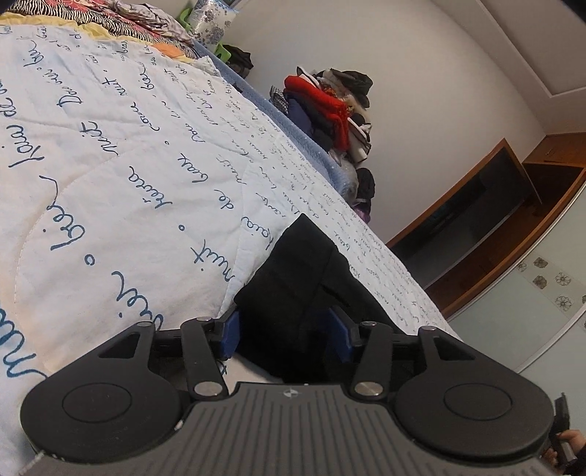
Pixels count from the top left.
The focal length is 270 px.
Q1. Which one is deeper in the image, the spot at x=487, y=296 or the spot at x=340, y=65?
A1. the spot at x=340, y=65

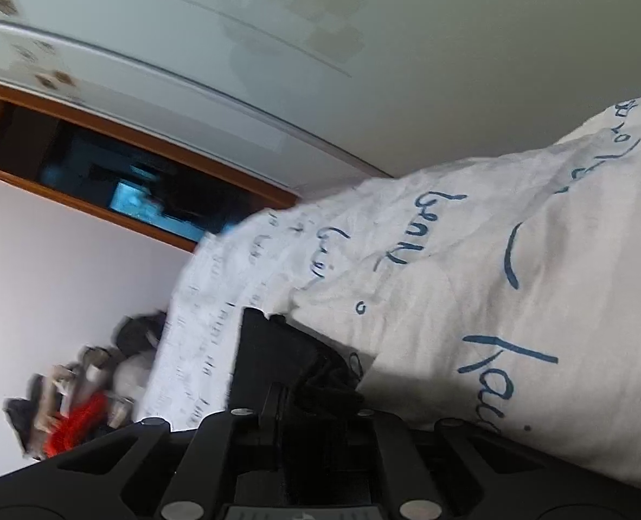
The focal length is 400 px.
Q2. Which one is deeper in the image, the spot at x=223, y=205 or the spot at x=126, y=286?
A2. the spot at x=223, y=205

